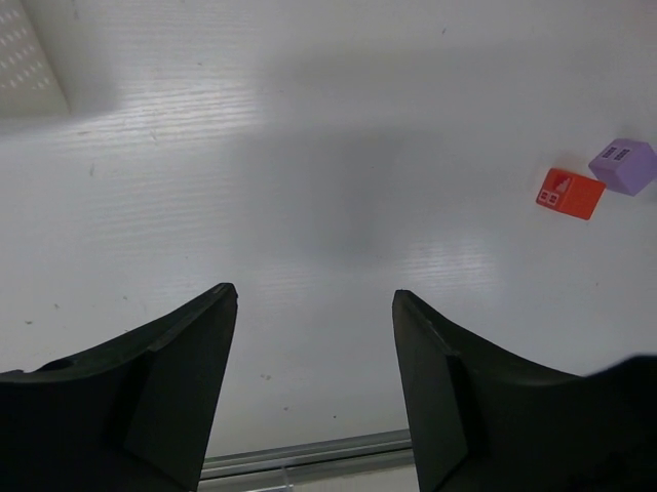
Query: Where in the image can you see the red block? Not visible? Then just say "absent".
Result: (570, 194)
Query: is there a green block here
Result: No
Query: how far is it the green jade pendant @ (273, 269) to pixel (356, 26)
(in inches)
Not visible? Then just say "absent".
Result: absent
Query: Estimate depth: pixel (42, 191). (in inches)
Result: About 10.9 in
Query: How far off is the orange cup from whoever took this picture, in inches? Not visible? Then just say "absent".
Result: absent
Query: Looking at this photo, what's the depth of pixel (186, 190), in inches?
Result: About 11.4 in
